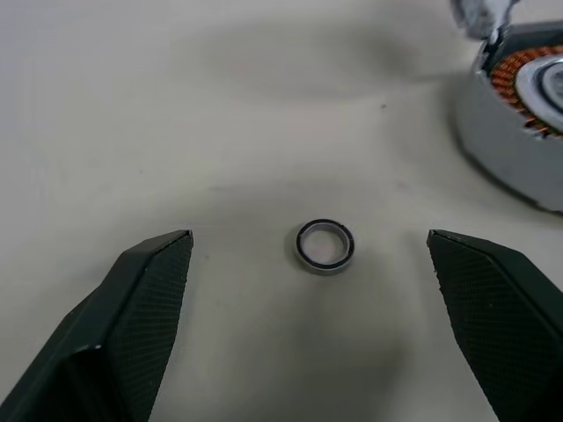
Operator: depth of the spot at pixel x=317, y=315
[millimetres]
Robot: About 102 millimetres from the camera.
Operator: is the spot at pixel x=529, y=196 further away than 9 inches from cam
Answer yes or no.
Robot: No.
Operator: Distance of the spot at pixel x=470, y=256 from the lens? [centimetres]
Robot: 8 centimetres.
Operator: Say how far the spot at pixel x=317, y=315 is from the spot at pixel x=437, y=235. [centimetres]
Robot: Around 4 centimetres, point to point.
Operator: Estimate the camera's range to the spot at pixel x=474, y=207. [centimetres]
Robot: The depth is 13 centimetres.
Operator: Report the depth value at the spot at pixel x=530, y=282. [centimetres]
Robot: Estimated at 7 centimetres.
